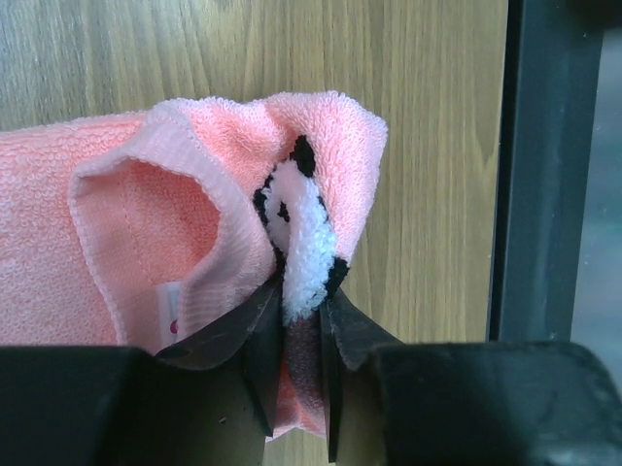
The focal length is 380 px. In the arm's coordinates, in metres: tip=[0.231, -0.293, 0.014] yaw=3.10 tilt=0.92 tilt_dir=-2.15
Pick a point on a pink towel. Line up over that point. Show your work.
Pink towel: pixel (185, 194)
Where the gripper would land: (286, 275)
Offset right in the image ≈ -0.045 m
Offset up in the image ≈ 0.034 m
Image right, in the arm's axes = (cos(yaw), sin(yaw)) = (cos(3.10), sin(3.10)) = (-0.999, 0.042)
Image up, in the arm's axes = (-sin(yaw), cos(yaw)) = (-0.042, -0.999)
Move = offset right × image right + offset up × image up = -0.045 × (-0.999, 0.042) + 0.034 × (-0.042, -0.999) = (0.044, -0.036) m
New position = tip + move = (0.231, -0.293) + (0.044, -0.036) = (0.275, -0.329) m
Length of the move = √(0.044² + (-0.036)²) = 0.057 m
Already lined up (within 0.02 m)? 0.057 ≥ 0.02, so no
